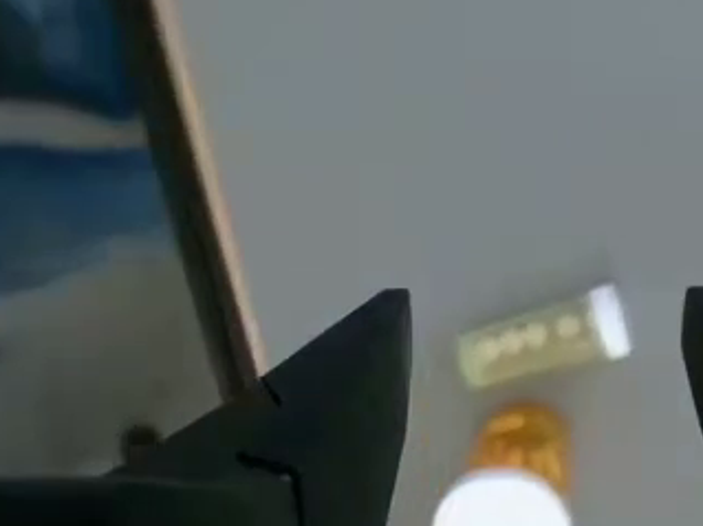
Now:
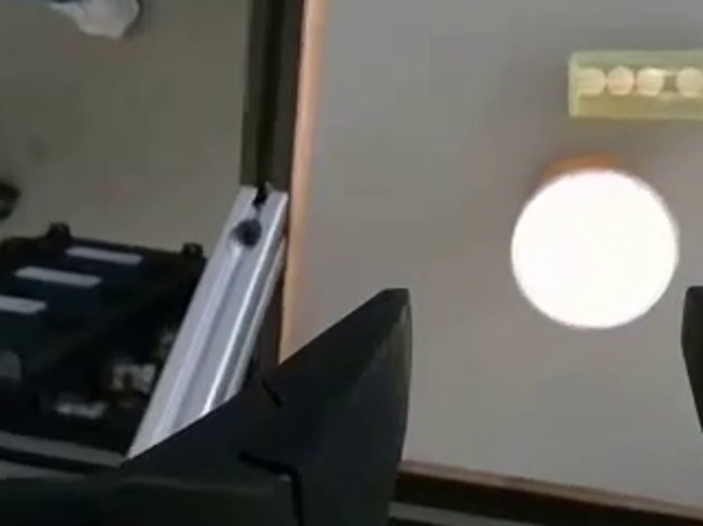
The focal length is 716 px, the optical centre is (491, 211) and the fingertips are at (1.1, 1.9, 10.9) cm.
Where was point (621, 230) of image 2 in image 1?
[522, 519]
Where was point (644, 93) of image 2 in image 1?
[534, 346]
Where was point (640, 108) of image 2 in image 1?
[534, 365]
